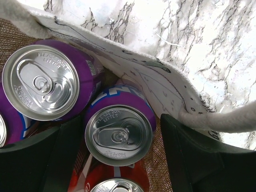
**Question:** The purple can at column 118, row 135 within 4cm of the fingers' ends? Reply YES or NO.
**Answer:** YES

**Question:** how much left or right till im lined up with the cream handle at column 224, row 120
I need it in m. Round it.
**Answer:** 0.05m right

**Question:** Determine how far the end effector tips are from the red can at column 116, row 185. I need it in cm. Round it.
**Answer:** 6cm

